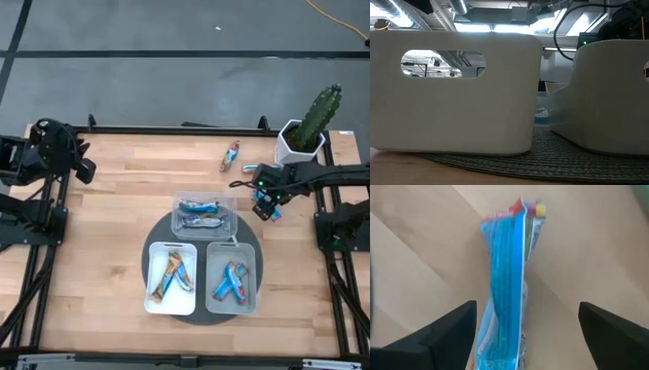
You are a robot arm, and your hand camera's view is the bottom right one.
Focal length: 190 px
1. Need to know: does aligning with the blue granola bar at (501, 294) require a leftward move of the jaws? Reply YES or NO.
YES
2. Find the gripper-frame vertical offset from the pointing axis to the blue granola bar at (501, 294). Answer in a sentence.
That's 1.4 centimeters up, gripper frame.
